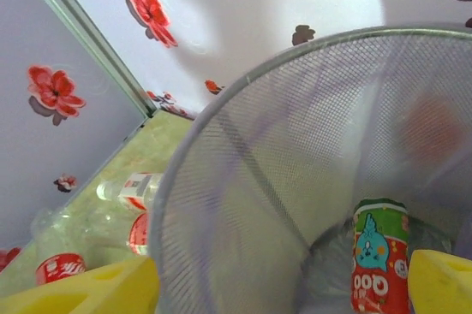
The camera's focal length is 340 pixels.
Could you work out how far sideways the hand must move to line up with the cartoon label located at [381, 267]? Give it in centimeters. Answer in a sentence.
The left/right gap between the gripper fingers and the cartoon label located at [381, 267] measures 10.6 cm to the right.
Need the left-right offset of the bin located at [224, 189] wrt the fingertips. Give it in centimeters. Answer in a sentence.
The off-center distance of the bin located at [224, 189] from the gripper centerline is 4.3 cm to the left.
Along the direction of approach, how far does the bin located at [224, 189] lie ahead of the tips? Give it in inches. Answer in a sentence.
Ignoring sideways offset, the bin located at [224, 189] is ahead of the fingertips along the tool axis by 6.0 in.
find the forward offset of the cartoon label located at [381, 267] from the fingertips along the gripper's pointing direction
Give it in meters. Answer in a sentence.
The approach-axis offset between the TCP and the cartoon label located at [381, 267] is 0.184 m.
